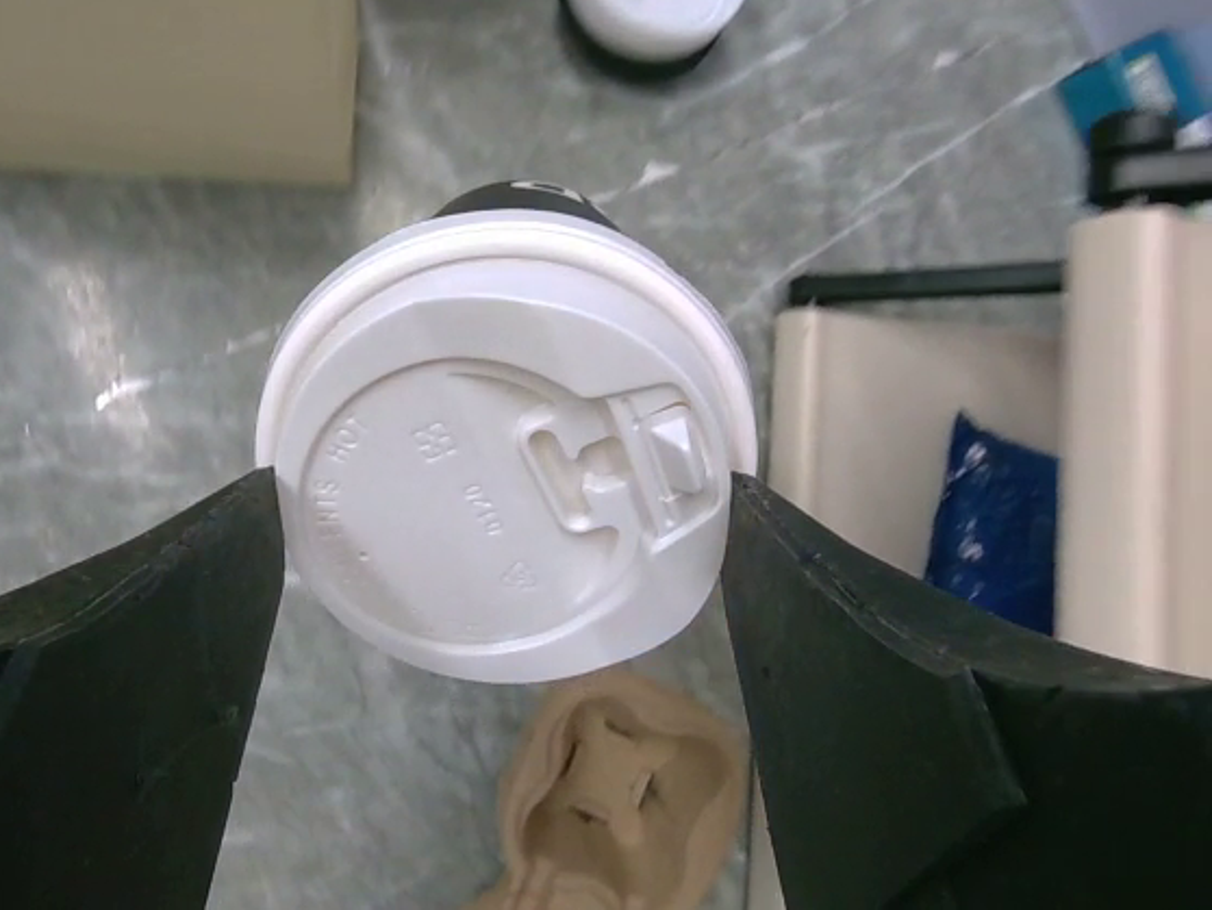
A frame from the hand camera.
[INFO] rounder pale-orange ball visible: no
[INFO] takeout coffee pixel: (507, 478)
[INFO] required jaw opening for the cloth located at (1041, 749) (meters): not in view
